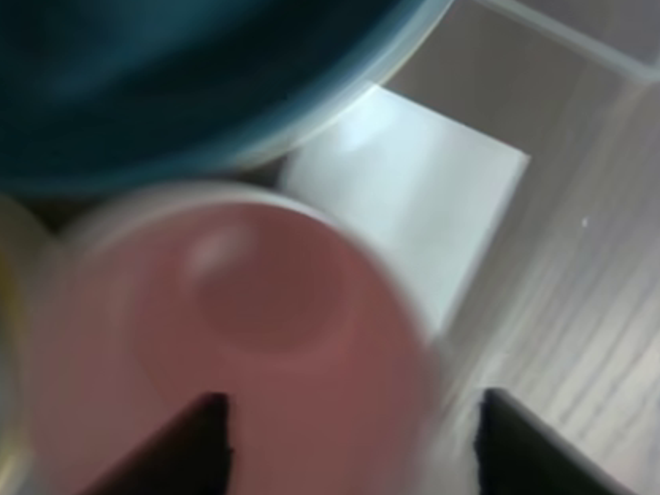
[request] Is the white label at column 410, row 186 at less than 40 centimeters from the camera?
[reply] yes
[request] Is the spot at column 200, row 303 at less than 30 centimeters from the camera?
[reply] yes
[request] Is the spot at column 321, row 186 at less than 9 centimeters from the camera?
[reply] no
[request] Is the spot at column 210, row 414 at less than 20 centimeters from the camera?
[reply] yes
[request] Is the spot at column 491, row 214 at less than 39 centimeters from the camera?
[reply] yes
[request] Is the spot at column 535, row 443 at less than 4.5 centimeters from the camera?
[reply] no
